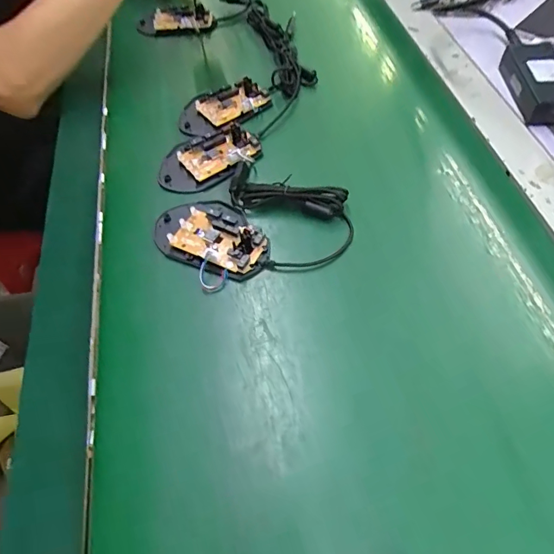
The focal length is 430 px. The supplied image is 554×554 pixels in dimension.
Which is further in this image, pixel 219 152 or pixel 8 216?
pixel 8 216

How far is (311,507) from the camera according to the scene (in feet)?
1.282

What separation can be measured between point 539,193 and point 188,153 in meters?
0.347

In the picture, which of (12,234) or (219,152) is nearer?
(219,152)

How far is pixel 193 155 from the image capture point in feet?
1.465

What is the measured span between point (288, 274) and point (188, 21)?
45.2cm

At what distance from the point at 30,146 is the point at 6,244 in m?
0.258

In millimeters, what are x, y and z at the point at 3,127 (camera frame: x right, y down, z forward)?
(-413, -225, 650)

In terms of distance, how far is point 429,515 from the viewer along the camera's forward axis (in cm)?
38.7

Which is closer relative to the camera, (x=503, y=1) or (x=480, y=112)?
(x=480, y=112)

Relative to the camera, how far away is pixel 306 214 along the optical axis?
1.297ft

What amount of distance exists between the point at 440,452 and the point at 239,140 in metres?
0.354

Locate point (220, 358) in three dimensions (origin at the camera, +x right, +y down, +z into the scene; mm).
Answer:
(-44, 65, 341)

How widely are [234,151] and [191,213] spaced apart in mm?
85

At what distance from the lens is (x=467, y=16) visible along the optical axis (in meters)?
0.583

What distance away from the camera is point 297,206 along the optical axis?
15.61 inches

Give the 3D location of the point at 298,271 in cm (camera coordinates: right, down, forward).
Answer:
(1.8, -0.5, 36.8)

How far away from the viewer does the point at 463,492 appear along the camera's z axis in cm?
38.4

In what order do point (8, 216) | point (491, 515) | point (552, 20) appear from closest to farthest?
point (491, 515)
point (552, 20)
point (8, 216)

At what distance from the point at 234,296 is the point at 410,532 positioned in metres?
0.266

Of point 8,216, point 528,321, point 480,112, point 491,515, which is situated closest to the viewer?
point 528,321

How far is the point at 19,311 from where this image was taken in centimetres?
83.1

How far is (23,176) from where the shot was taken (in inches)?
28.78
